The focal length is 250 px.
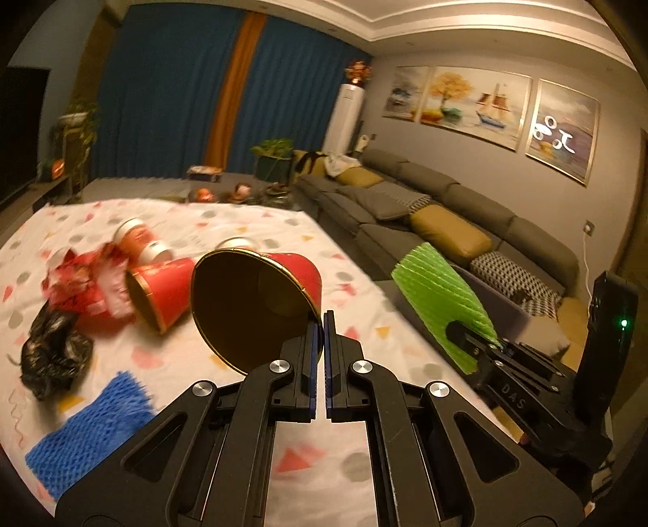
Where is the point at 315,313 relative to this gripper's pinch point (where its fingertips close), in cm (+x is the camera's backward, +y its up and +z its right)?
(1.7, 0.9, -0.3)

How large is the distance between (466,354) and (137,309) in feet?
1.107

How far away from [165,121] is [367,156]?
2.598 metres

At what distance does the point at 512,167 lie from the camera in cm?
149.7

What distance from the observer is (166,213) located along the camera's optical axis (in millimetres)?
456

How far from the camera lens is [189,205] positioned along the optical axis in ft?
1.708

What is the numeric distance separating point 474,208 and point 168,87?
11.577 feet

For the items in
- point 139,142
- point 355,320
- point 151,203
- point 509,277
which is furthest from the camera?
point 139,142

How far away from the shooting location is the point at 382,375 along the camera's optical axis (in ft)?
0.246

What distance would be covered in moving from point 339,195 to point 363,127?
1.733 meters

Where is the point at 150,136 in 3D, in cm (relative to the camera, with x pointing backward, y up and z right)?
(-225.3, 151.3, -212.8)

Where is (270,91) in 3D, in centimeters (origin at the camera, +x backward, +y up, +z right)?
(-265.5, 218.6, -66.7)

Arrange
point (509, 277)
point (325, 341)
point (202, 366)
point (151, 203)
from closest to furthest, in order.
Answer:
point (325, 341) → point (202, 366) → point (151, 203) → point (509, 277)

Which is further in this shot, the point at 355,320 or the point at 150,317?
the point at 355,320

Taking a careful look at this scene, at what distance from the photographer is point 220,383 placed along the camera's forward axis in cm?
20.1

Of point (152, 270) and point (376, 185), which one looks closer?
point (152, 270)

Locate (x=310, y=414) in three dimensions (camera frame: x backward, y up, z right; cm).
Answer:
(-6.8, -5.0, -0.4)

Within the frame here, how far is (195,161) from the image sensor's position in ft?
8.928

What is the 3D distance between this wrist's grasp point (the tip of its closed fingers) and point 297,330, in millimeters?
37

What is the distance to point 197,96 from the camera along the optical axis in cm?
228.3

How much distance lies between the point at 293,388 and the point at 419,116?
118.30 inches

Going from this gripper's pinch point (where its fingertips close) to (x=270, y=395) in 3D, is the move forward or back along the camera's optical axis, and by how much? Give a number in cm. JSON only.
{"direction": "back", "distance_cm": 6.3}

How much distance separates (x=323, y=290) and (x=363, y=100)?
3682mm

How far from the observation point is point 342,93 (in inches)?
112.25

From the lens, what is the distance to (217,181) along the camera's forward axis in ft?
5.180

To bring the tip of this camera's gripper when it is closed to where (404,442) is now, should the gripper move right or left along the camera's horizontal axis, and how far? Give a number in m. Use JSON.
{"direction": "right", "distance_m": 0.022}

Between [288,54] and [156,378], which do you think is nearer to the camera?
[156,378]
